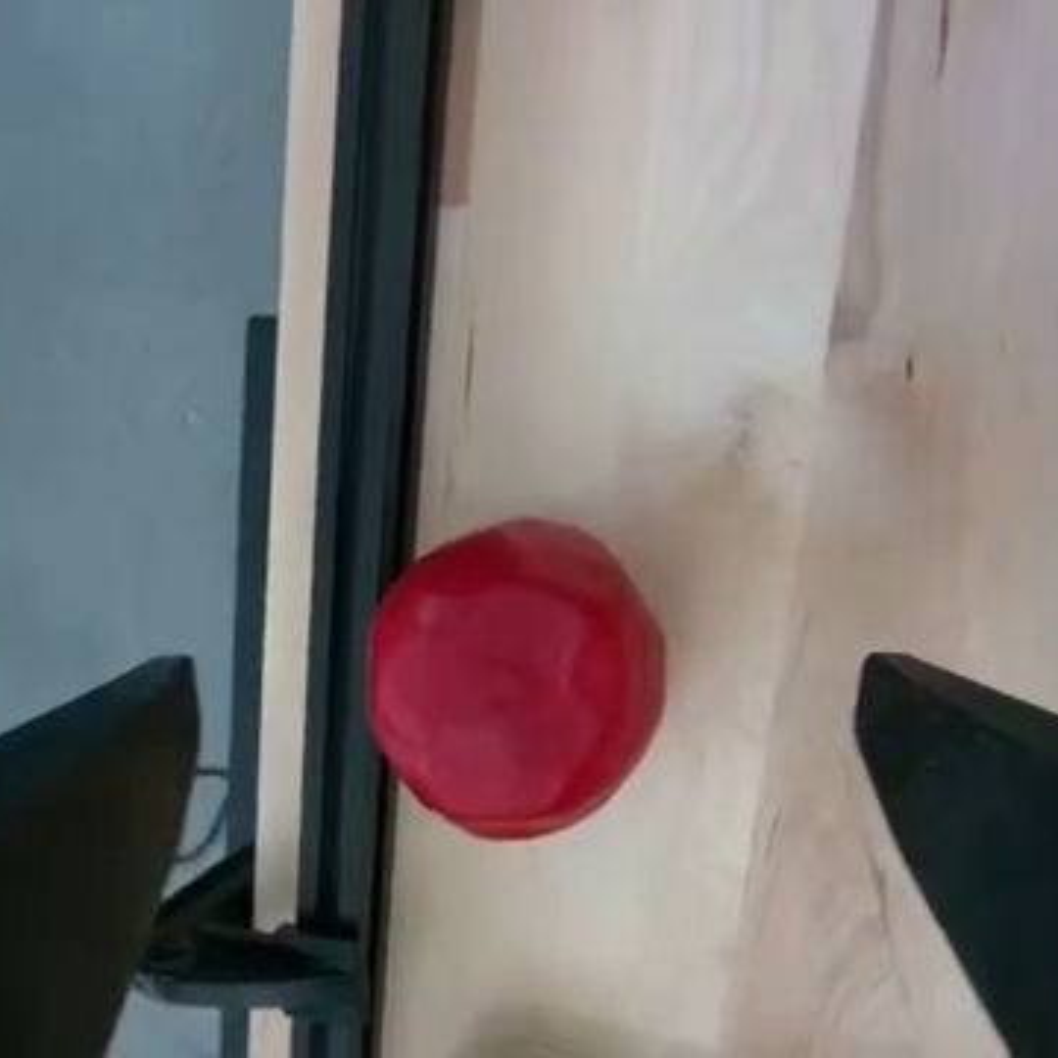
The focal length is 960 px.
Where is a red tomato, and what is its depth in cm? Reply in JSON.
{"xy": [515, 677], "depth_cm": 18.4}
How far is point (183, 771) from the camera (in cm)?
10.1
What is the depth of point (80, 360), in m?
1.382
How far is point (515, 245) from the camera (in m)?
0.225
